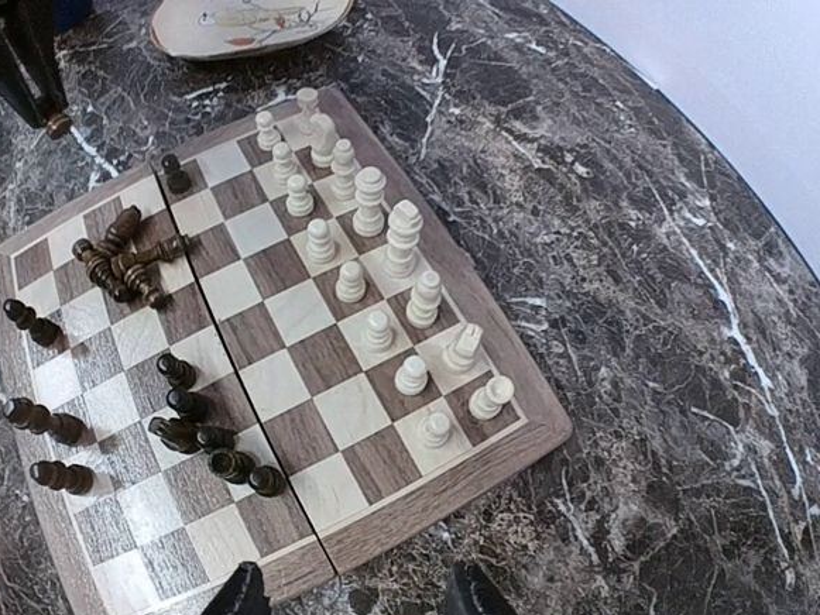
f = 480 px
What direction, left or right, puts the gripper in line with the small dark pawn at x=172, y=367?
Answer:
left
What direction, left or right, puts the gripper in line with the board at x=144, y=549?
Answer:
left
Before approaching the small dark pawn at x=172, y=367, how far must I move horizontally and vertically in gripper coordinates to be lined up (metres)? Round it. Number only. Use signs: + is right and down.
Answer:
[-0.09, 0.02]
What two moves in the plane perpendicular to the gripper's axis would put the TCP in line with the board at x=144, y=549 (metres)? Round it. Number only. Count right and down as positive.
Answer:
[-0.11, 0.10]
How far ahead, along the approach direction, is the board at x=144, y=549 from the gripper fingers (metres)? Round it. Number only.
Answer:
0.09
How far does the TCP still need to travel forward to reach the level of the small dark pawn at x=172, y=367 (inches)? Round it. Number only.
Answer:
5
